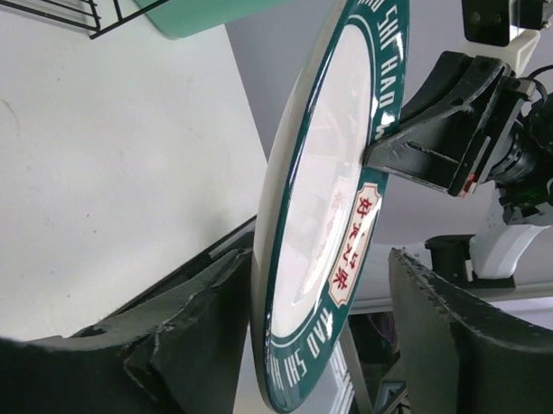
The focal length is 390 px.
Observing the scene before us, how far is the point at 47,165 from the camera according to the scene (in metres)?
0.429

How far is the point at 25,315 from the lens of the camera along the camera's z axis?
1.262ft

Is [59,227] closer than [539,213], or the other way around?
[539,213]

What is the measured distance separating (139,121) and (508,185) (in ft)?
1.518

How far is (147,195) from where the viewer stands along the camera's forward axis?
21.26 inches

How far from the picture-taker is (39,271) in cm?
40.2

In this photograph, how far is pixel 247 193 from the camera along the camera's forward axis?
760mm

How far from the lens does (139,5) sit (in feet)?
1.930

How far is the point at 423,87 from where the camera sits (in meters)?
0.289

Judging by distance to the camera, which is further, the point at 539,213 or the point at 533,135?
the point at 539,213

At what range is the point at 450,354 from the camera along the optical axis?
72 mm

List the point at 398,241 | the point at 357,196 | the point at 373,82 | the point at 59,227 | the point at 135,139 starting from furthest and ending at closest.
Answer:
the point at 398,241
the point at 135,139
the point at 59,227
the point at 357,196
the point at 373,82

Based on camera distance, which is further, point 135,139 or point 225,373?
point 135,139

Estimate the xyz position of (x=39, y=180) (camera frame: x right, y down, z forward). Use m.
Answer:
(-0.235, -0.026, 0.419)

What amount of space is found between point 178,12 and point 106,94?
0.176 metres

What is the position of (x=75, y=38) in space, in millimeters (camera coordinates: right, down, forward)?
(-233, -198, 486)

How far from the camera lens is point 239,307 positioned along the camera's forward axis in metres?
0.126

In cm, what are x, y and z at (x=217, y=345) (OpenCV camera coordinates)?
(-1.5, 3.6, 10.2)

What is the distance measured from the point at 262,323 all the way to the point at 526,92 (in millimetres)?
253

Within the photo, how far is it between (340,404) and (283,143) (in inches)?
39.70

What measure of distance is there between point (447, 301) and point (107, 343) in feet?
0.229

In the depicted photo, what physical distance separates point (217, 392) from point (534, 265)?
83.8cm

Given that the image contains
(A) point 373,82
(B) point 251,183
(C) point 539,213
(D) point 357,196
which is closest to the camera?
(A) point 373,82
